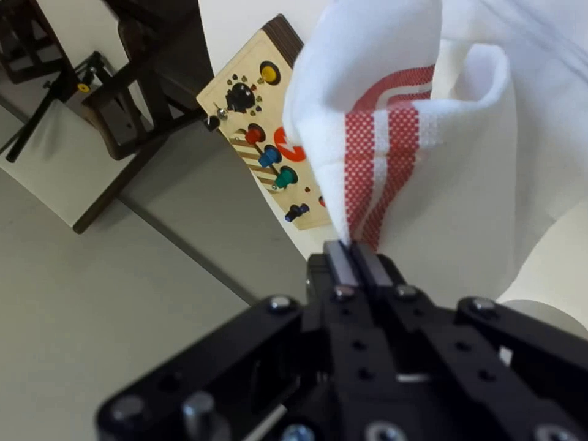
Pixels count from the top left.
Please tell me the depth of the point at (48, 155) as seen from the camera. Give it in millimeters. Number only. 1573
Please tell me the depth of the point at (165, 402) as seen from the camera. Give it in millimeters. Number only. 84
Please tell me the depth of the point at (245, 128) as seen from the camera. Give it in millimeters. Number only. 495
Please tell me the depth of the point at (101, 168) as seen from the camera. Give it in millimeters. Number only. 1603
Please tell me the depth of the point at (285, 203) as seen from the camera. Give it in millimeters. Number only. 549
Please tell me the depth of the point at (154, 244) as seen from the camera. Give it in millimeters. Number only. 1691
